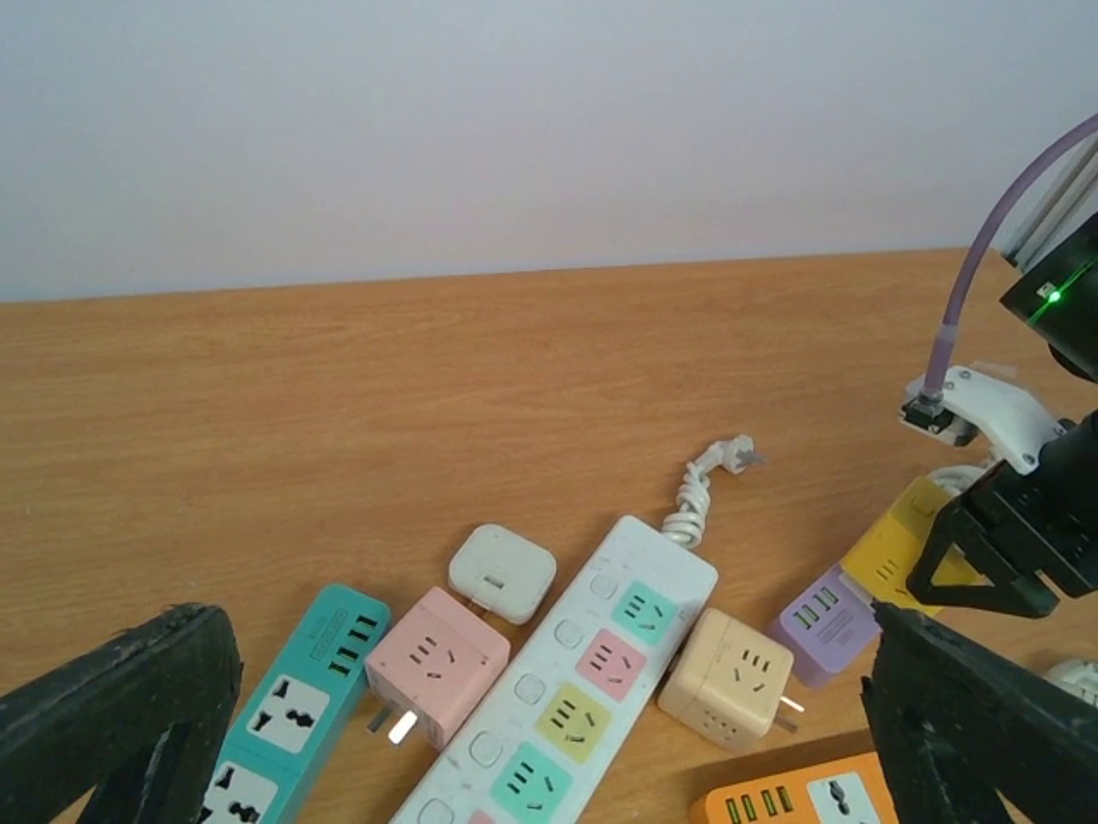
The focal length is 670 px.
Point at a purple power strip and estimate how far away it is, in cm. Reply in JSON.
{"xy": [829, 625], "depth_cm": 43.9}
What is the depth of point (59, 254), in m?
0.576
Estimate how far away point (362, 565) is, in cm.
46.5
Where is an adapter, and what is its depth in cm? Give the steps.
Position in the image: (440, 660)
Opposite edges: (383, 638), (472, 708)
Size in pixels = √((472 - 383)² + (708 - 638)²) = 113 px
Physical size ≈ 6.3 cm
Distance = focal length · physical size / size in pixels = 670 · 6.3 / 113 = 37.4 cm
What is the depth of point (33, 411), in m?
0.520
